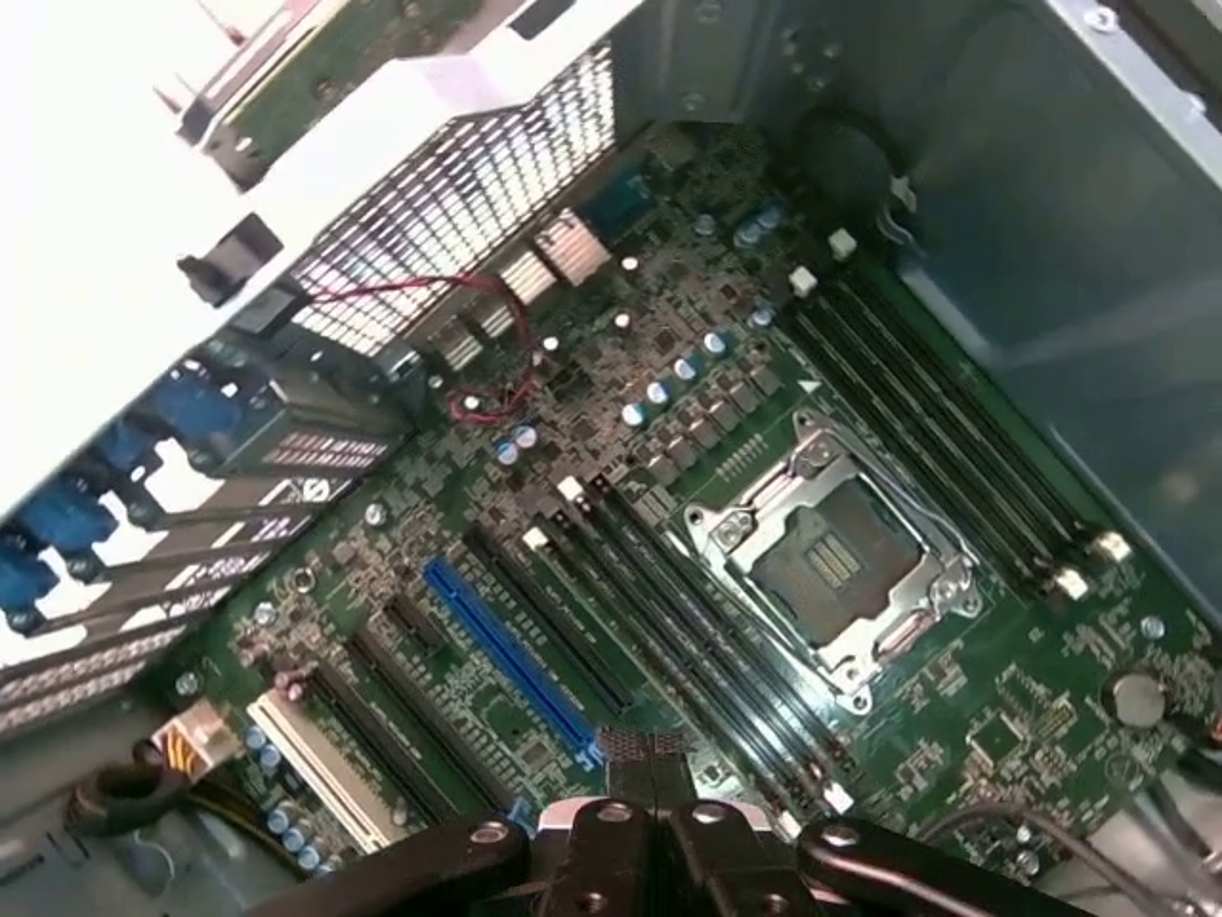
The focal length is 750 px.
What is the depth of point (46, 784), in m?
0.236
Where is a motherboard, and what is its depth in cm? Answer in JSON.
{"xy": [766, 530], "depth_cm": 28.1}
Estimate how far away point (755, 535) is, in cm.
28.1
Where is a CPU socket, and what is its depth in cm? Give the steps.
Position in the image: (837, 554)
Edges: (762, 477), (918, 637)
Size in the image = sqrt((918 - 762)**2 + (637 - 477)**2) = 223 px
Actual size ~ 8.4 cm
Distance = focal length * actual size / size in the image = 750 * 8.4 / 223 = 28.3 cm
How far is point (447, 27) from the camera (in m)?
0.286
